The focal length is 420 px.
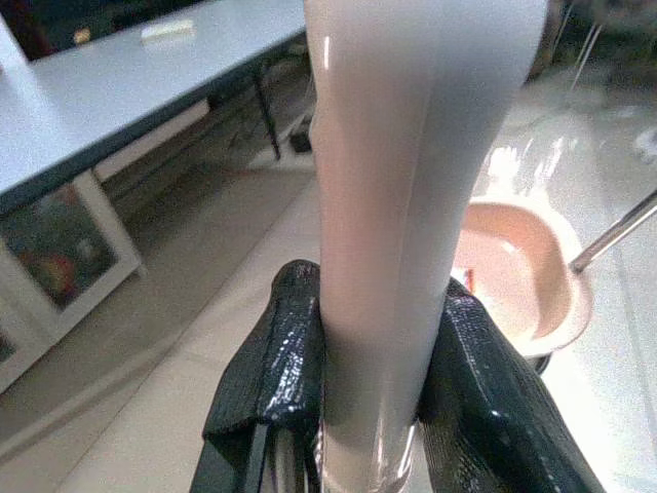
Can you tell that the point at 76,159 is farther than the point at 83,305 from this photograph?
No

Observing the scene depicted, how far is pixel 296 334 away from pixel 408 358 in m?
0.02

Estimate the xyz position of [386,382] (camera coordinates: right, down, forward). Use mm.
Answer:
(9, 23, 72)

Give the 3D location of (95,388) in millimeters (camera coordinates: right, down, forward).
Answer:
(-555, 334, 980)

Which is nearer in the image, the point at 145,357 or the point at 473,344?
the point at 473,344

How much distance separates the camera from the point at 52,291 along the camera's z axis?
1.08 meters

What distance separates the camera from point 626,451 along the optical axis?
0.70m

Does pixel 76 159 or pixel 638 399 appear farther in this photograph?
pixel 638 399

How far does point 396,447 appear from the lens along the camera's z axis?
8.7 centimetres

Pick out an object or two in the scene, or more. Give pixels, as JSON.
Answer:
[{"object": "dustpan", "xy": [526, 275]}, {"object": "broom handle", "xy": [410, 185]}]

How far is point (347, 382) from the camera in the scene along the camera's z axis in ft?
0.24

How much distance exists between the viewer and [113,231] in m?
1.20

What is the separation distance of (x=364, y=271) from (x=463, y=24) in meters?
0.04

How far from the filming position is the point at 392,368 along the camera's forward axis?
7.0 cm

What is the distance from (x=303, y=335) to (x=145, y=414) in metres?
1.00

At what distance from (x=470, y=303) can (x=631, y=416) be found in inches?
34.99

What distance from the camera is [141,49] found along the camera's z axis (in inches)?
33.99

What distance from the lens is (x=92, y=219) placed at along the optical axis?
1.15 metres
